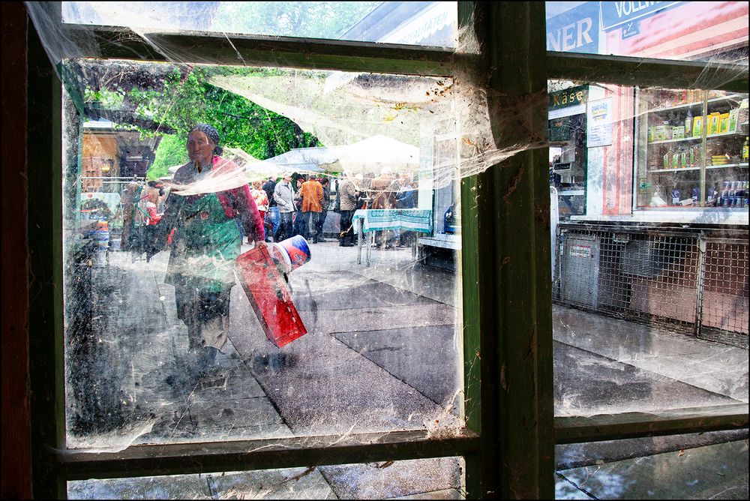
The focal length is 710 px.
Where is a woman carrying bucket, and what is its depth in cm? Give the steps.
Location: (207, 241)
Edges: (202, 373), (211, 128)
Size in the image = √((211 − 202)² + (373 − 128)²) = 245 px
Actual size ≈ 160.0 cm
Distance = focal length × actual size / size in the image = 710 × 160.0 / 245 = 463.7 cm
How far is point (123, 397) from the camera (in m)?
4.516
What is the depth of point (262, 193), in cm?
465.2
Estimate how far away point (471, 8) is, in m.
4.566
